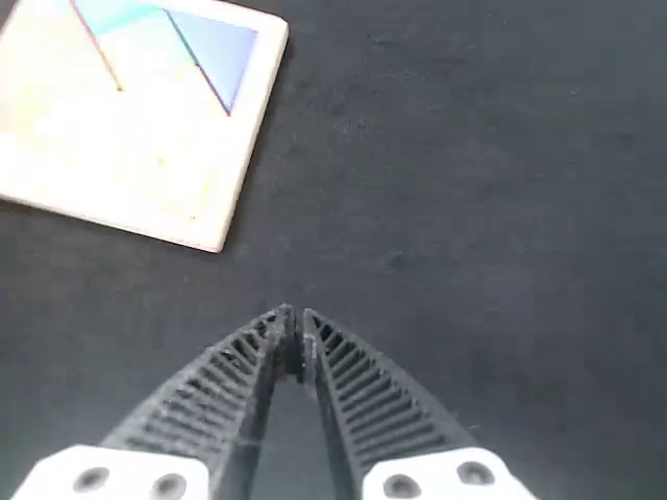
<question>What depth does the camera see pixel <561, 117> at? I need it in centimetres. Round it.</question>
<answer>22 centimetres</answer>
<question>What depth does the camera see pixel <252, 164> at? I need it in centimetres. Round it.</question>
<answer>21 centimetres</answer>
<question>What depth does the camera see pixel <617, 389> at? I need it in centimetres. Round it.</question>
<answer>19 centimetres</answer>
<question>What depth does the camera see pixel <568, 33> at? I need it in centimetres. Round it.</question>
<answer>23 centimetres</answer>
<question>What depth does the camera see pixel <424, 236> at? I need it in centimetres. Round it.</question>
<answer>20 centimetres</answer>
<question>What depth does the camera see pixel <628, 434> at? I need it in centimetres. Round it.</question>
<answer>18 centimetres</answer>
